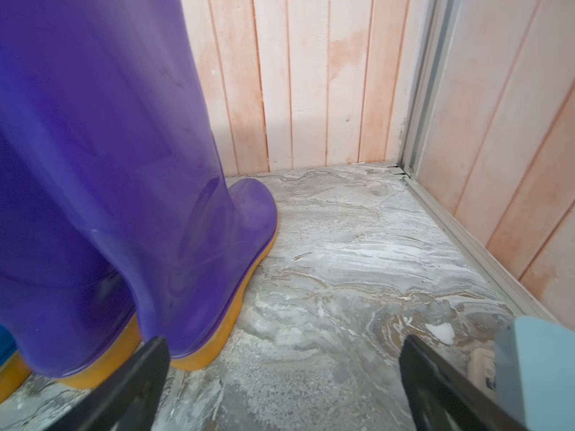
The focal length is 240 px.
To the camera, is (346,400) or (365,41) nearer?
(346,400)

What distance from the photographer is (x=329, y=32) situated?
0.39 m

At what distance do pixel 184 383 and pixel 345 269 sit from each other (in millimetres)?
178

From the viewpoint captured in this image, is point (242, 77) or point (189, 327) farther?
point (242, 77)

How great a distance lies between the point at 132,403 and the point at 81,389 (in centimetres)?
19.2

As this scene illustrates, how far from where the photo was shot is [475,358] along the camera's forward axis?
18.0 cm

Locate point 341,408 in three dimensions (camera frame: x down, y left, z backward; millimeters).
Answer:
(128, -38, -172)

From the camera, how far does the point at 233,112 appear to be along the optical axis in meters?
0.44

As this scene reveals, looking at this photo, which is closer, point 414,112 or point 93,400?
point 93,400

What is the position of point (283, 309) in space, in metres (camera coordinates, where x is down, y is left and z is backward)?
(0.085, 0.004, -0.236)

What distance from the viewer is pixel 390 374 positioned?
18.6 cm

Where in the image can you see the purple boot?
[67, 149]

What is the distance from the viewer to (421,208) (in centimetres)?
34.1

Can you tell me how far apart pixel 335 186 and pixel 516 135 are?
0.23 m

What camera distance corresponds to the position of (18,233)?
0.444 ft

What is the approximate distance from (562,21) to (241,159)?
442 millimetres

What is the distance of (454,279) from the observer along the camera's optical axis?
24.6 cm

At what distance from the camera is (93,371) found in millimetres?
190
